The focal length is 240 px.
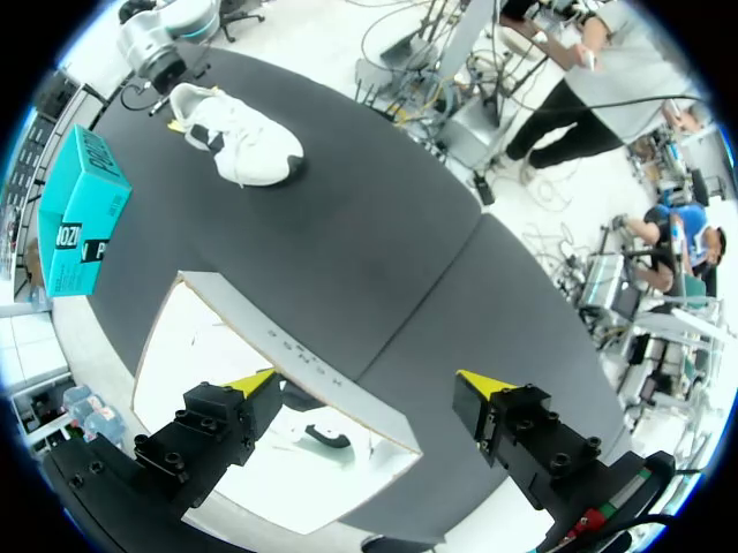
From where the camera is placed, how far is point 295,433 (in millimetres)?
250

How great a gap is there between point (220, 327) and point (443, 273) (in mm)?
332

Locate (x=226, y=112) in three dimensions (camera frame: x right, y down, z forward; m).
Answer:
(-0.206, -0.245, 0.237)

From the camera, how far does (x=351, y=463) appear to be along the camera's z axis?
0.248m

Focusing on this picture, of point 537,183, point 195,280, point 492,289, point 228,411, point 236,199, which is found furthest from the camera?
point 537,183

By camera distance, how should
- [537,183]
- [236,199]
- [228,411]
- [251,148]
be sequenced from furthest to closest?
[537,183]
[236,199]
[251,148]
[228,411]

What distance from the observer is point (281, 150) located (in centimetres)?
27.2

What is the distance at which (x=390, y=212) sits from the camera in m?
0.346

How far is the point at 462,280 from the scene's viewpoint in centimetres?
35.7

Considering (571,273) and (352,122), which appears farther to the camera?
(571,273)

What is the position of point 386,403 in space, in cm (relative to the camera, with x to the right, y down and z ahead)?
(2.5, 18.8, 34.7)

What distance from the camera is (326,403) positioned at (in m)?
0.239

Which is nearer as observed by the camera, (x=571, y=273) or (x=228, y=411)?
(x=228, y=411)

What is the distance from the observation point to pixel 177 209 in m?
0.311

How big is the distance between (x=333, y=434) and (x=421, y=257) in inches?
11.32

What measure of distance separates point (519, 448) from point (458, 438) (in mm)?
406

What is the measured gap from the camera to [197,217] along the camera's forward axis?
31.6 centimetres

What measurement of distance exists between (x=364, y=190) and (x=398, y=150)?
9.2 cm

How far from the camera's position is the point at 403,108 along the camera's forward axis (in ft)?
3.170

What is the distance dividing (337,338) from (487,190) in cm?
117.4

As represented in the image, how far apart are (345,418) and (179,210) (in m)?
0.422

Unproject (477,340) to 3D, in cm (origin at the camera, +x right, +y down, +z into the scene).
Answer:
(17.4, 9.3, 36.1)
